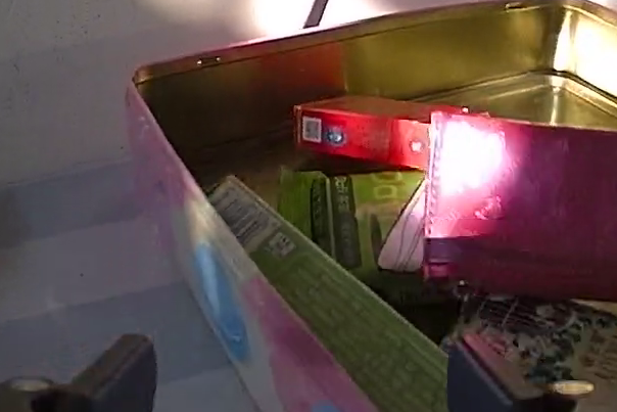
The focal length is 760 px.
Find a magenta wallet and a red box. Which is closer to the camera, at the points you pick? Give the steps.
Magenta wallet: at (553, 213), depth ~ 28.6 cm
Red box: at (359, 136), depth ~ 38.4 cm
Depths: 28.6 < 38.4
Closer: magenta wallet
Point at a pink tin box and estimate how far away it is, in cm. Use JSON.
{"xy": [307, 397], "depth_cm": 21.1}
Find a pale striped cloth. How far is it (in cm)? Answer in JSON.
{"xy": [73, 305], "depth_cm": 32.2}
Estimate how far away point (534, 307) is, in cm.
27.8
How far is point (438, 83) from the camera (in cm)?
47.3
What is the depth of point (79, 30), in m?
0.397
